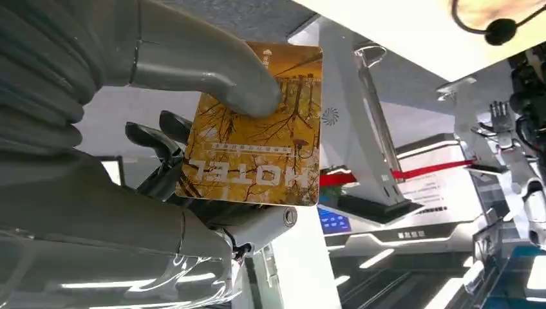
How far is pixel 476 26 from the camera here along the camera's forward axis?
0.28m

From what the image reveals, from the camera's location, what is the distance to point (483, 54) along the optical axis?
0.35m

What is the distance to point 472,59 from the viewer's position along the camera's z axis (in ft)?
1.18

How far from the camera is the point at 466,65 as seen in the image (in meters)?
0.38

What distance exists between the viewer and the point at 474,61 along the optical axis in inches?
14.47

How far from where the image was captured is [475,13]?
0.860 ft
